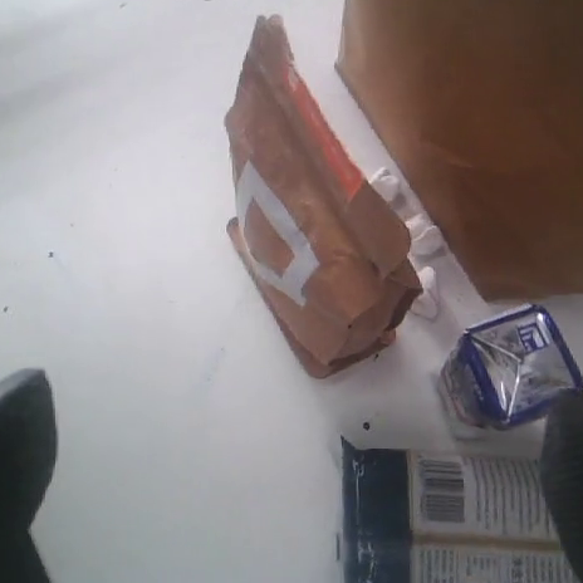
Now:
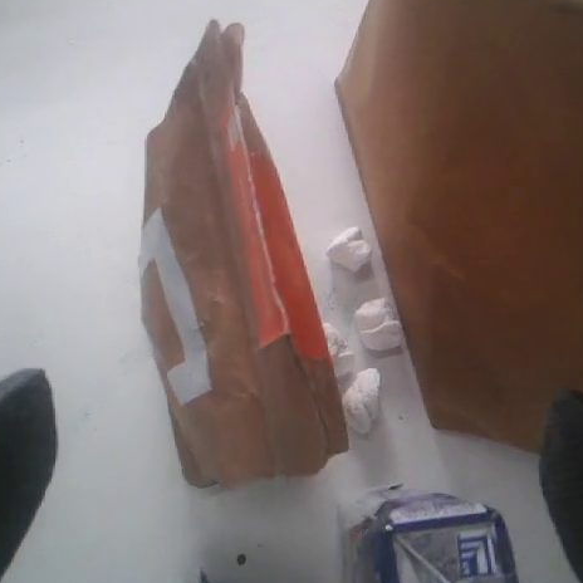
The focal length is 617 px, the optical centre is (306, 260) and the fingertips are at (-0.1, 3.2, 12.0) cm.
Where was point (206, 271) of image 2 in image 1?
[293, 188]
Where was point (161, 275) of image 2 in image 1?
[261, 206]
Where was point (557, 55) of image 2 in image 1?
out of view
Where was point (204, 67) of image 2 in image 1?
[259, 49]
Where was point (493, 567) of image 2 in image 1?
[546, 341]
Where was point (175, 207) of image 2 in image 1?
[259, 155]
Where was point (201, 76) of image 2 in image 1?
[259, 56]
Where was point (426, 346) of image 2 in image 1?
[461, 235]
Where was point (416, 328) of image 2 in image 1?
[451, 226]
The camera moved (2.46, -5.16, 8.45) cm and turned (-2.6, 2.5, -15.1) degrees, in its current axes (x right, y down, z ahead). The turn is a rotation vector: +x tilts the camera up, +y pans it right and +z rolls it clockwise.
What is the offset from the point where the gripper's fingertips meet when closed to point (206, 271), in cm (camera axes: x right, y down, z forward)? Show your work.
Same point in image 1: (293, 188)
Lens distortion: small
Without the rotation = (293, 188) rotated by (2.6, -2.5, 15.1) degrees = (289, 155)
Shift in y = 155 − 271 = -116 px
Pixels from centre = 155 − 260 = -105 px
Depth = (focal length × move down − pixels from centre × move ahead) ÷ shift = (617 × (-5.16) − (-105) × 8.45) ÷ (-116) = (-3183.72 − (-887.25)) ÷ (-116) = -2296.47 ÷ (-116) = 19.8 cm
Right of the camera = (x − centre x) × depth ÷ focal length = (206 − 306) × 19.8 ÷ 617 = -3.2 cm
Down from the camera = (y − centre y) × depth ÷ focal length = (271 − 260) × 19.8 ÷ 617 = 0.4 cm
Offset = (right, down, depth) − fingertips = (-3.2, 0.4, 19.8) − (-0.1, 3.2, 12.0) = (-3.1, -2.8, 7.8) cm
Would the fingertips close on that exact spot? no
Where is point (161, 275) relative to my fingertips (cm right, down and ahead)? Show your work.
Same point in image 1: (261, 206)
Lens distortion: small
Without the rotation = (261, 206) rotated by (2.6, -2.5, 15.1) degrees = (253, 164)
Shift in y = 164 − 275 = -111 px
Pixels from centre = 164 − 260 = -96 px
Depth = (focal length × move down − pixels from centre × move ahead) ÷ shift = (617 × (-5.16) − (-96) × 8.45) ÷ (-111) = (-3183.72 − (-811.2)) ÷ (-111) = -2372.52 ÷ (-111) = 21.4 cm
Right of the camera = (x − centre x) × depth ÷ focal length = (161 − 306) × 21.4 ÷ 617 = -5.0 cm
Down from the camera = (y − centre y) × depth ÷ focal length = (275 − 260) × 21.4 ÷ 617 = 0.5 cm
Offset = (right, down, depth) − fingertips = (-5.0, 0.5, 21.4) − (-0.1, 3.2, 12.0) = (-4.9, -2.7, 9.4) cm
Would the fingertips close on that exact spot? no
